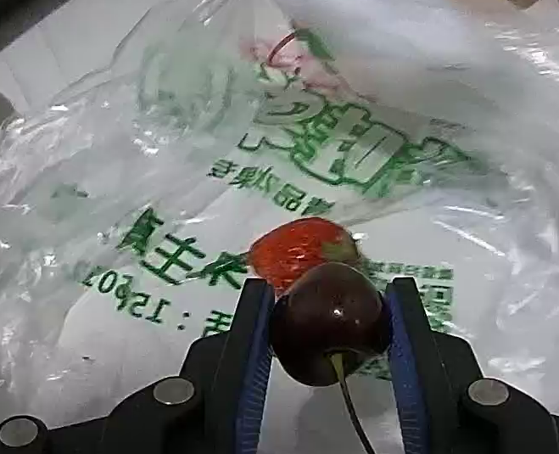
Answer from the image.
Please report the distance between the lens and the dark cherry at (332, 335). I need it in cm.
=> 10.8 cm
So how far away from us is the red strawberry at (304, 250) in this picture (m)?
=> 0.162 m
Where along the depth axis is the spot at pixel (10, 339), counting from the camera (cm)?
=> 18.0 cm
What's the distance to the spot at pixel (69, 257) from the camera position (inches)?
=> 8.0 in
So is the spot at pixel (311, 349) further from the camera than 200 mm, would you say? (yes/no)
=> no
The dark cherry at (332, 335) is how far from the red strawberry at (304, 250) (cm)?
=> 5.6 cm
